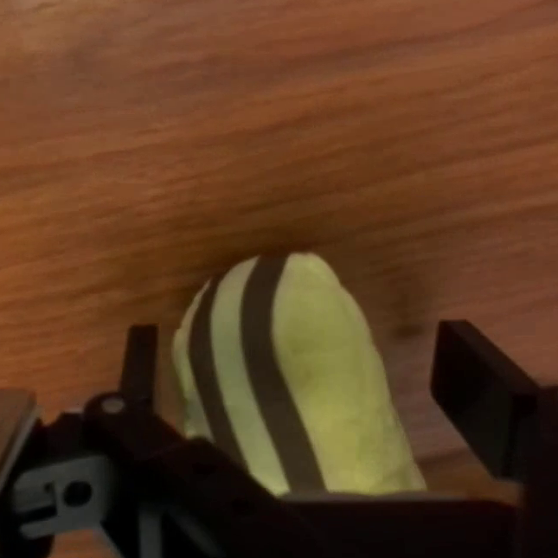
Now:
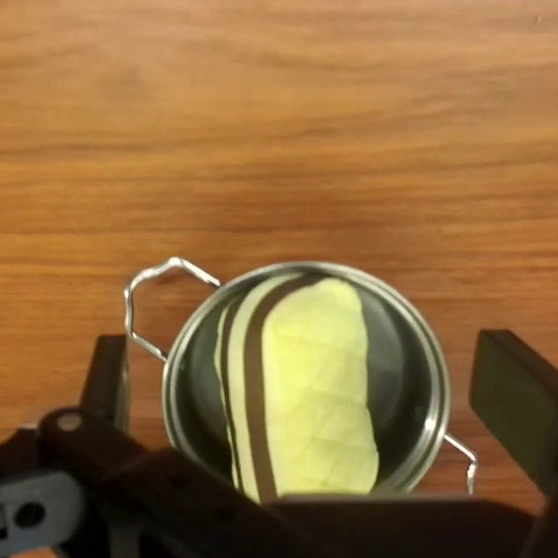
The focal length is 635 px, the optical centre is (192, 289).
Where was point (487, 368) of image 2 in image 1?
on the gripper
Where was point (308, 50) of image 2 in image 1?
out of view
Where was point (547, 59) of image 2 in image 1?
out of view
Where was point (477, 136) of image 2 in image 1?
out of view
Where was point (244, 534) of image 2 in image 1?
on the gripper
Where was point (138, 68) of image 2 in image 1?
out of view
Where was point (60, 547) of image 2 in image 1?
on the gripper
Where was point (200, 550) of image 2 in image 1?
on the gripper
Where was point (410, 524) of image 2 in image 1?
on the gripper
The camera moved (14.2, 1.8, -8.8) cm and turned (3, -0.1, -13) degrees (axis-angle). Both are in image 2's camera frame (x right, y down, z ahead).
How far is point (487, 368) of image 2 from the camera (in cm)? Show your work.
Match in image 1: it moves with the camera, so can't triangulate
Depth by eye ≈ 15.5 cm
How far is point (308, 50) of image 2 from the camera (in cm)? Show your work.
Match in image 1: out of view, so can't triangulate
Depth by eye ≈ 23.1 cm
